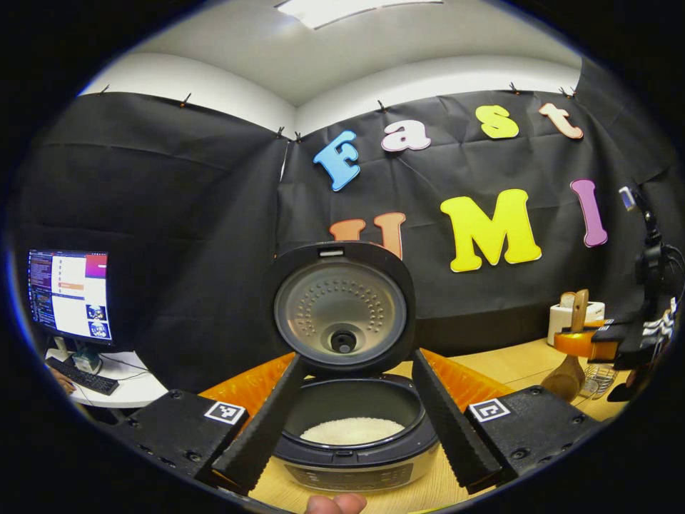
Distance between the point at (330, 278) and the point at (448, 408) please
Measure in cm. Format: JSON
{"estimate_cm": 24.8}
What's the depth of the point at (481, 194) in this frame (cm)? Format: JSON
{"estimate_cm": 64.8}
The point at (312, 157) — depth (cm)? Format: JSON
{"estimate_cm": 107.5}
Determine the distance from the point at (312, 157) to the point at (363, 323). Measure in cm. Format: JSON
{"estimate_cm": 104.2}
